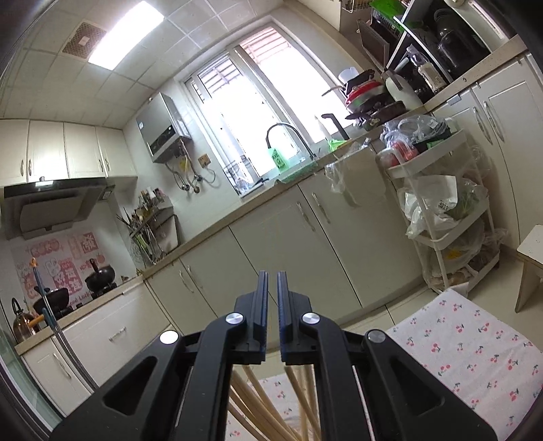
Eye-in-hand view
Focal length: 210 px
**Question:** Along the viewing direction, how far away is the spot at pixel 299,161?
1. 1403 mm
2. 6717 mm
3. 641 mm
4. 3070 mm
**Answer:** 1.

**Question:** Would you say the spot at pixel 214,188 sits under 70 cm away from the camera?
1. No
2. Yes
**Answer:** 1.

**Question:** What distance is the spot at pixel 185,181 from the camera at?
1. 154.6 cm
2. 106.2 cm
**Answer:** 1.

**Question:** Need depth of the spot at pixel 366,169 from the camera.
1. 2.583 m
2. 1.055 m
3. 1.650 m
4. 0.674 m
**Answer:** 4.

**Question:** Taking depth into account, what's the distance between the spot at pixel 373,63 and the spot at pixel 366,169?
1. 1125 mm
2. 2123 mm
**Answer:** 1.

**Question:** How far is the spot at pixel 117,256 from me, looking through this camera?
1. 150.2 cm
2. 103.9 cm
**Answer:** 1.

